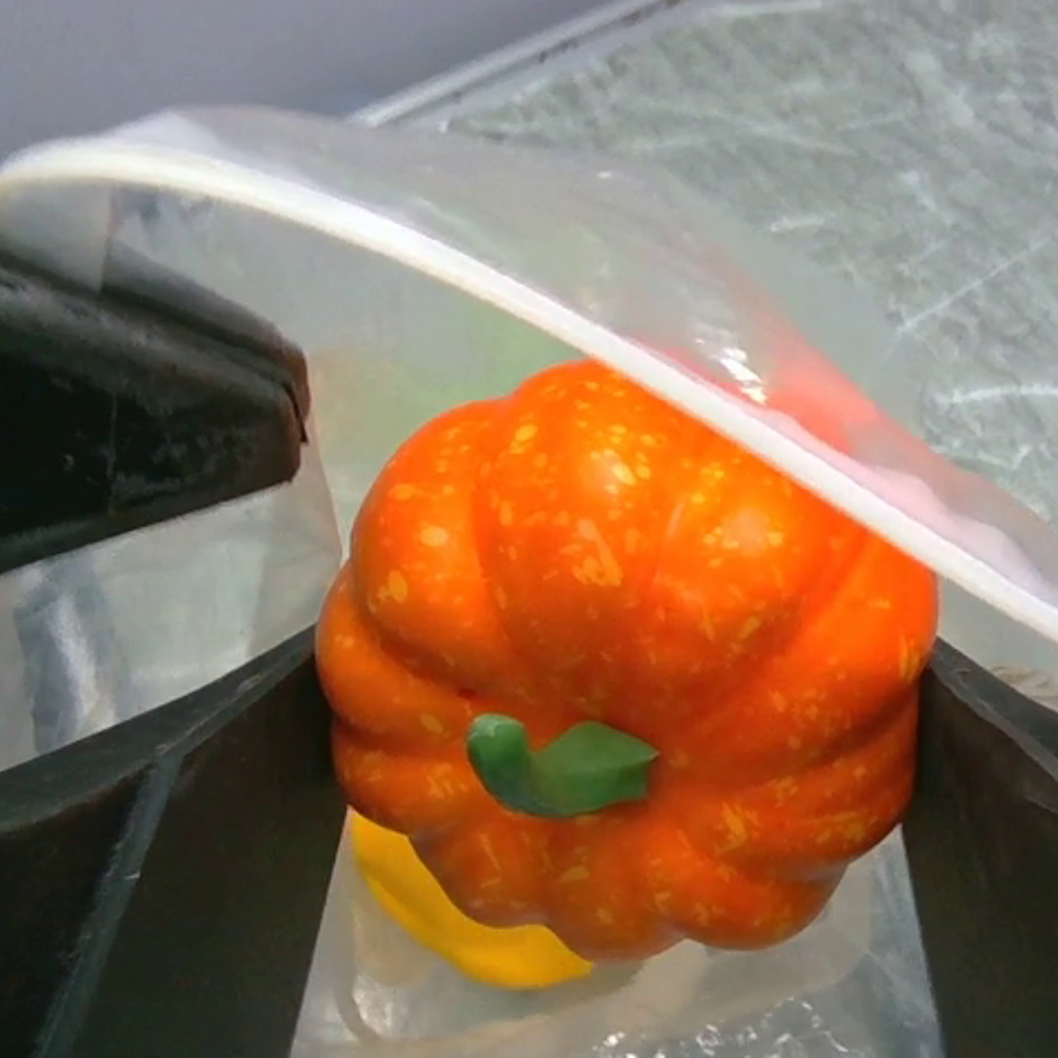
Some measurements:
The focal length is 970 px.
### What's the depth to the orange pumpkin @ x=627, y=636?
0.100 m.

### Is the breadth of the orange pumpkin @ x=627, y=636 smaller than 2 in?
No.

